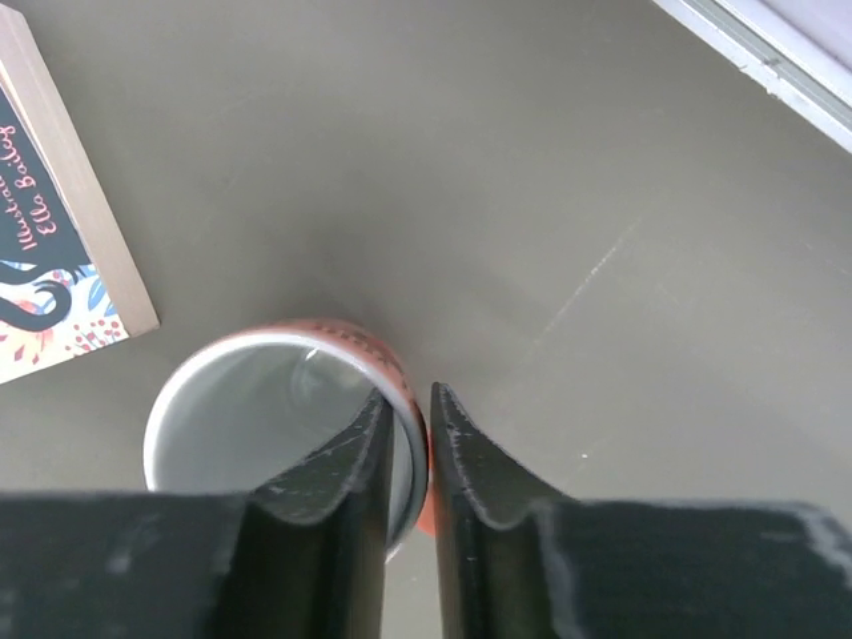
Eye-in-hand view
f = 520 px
**Question:** Which way should the end effector shift to line up with the small salmon mug, left or right?
**Answer:** Left

**Question:** I'd like the distance from the camera to the small salmon mug.
**Answer:** 6.8 inches

